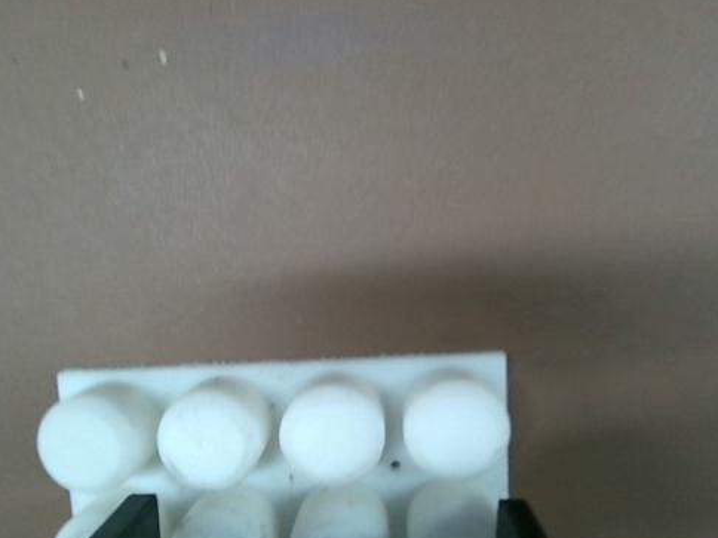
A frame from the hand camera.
line length pixel (638, 424) to pixel (73, 294) (centimeters) ... 16.8
pixel (135, 393) distance from lens (centimeters) ... 15.6
pixel (229, 188) distance from lens (centimeters) ... 16.3
pixel (693, 171) z distance from camera (centimeters) ... 15.7
depth at pixel (503, 520) (centimeters) ... 13.4
pixel (30, 76) z-depth (centimeters) ... 16.5
depth of pixel (638, 424) (centimeters) ... 16.1
pixel (73, 294) depth (centimeters) ... 16.7
